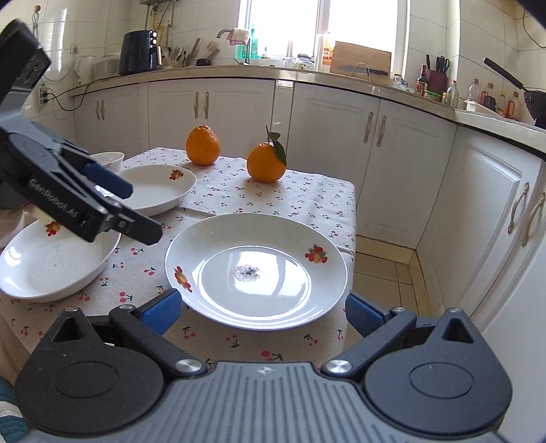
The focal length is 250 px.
Looking at this photo, what's the depth of point <287, 214>? Answer: 400 mm
How far into the scene is point <244, 67>, counting from the camera? Answer: 953 mm
How far off is point <217, 423> from whoever took this picture? Answer: 39 mm
Depth to point <473, 151>, please. Answer: 664 mm
Distance, point <217, 423> to point <244, 67>? Answer: 1202 mm
hey which is further back, point <121, 339> or point <316, 251> Answer: point <316, 251>
Compute the depth of point <346, 34> in camera coordinates. Answer: 1177 mm
